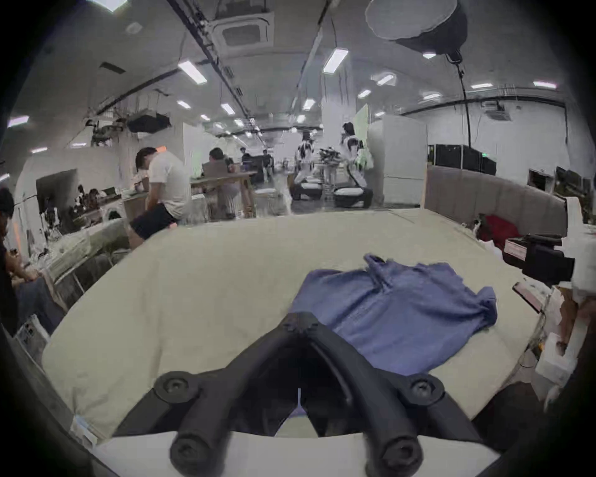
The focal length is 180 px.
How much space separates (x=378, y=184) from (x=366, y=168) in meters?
0.44

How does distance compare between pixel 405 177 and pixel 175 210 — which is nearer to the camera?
pixel 175 210

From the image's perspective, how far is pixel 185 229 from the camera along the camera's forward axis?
100.0 centimetres

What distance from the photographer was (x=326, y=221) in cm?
97.3

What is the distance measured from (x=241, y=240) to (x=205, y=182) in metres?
1.23

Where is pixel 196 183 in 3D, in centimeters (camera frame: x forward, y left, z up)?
(159.5, 104.3, 56.8)

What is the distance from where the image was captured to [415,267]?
46.3 cm

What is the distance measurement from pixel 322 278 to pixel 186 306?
0.38m

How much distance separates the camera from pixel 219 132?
22.148ft

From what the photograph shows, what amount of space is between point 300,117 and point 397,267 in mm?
8106

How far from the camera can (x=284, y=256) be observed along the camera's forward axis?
63.3cm

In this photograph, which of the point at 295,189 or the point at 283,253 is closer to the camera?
the point at 283,253

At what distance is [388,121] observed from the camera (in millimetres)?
2470

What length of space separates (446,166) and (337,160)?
2.79 meters

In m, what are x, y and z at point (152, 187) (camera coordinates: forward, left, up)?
(1.092, 1.180, 0.416)

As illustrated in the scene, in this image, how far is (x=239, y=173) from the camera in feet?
6.18

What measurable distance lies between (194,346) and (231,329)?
0.293ft

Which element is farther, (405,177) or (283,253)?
(405,177)

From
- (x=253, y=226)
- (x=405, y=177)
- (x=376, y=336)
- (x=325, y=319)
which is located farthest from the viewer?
(x=405, y=177)

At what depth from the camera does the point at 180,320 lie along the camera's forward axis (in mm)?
343

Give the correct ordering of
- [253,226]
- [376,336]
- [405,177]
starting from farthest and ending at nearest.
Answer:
[405,177], [253,226], [376,336]

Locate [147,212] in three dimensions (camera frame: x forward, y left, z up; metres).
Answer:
(1.111, 1.229, 0.214)

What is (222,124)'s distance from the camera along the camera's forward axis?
6.64m
